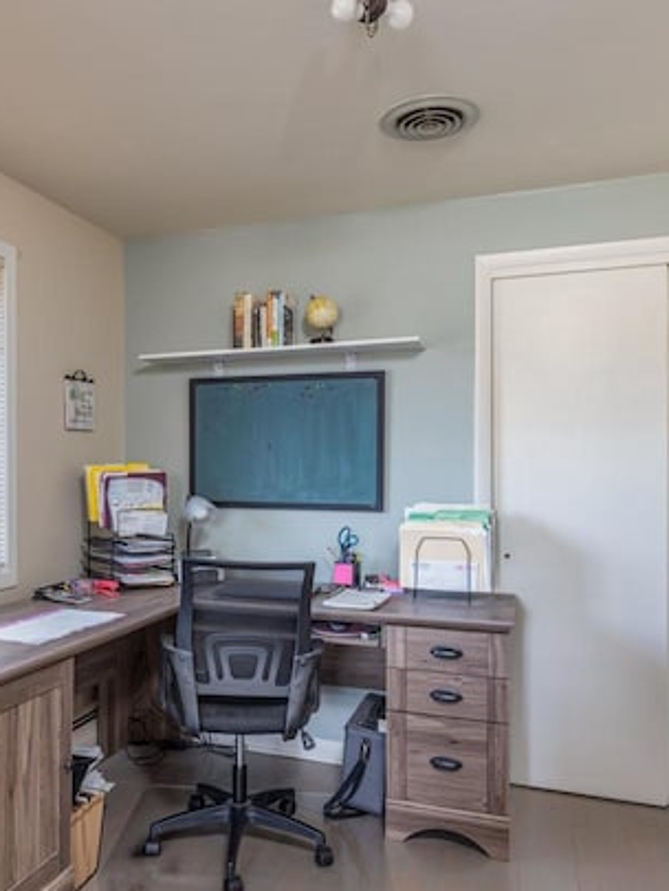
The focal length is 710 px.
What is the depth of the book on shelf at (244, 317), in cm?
330.5
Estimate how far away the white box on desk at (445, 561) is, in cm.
275.8
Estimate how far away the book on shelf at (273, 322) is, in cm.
325.0
